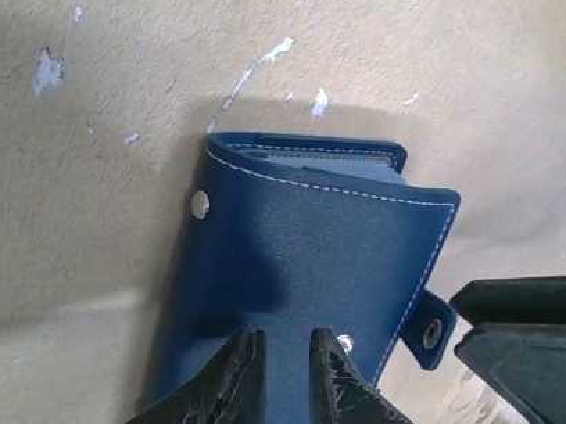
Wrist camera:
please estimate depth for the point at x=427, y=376 Looks like 11.4 inches.
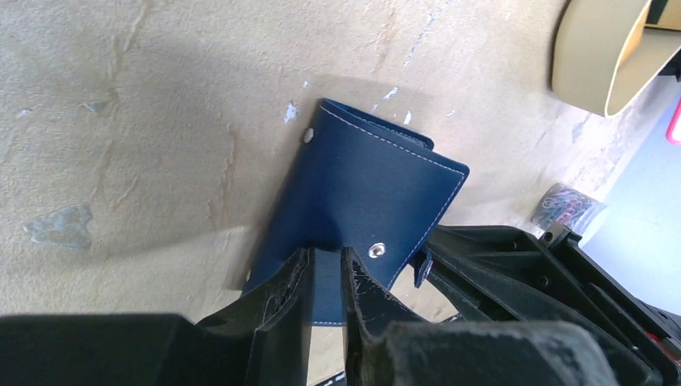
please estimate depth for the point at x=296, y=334 Looks like 3.4 inches.
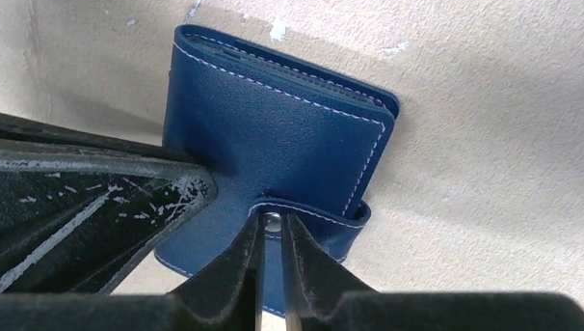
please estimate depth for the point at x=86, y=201 Looks like 4.4 inches.
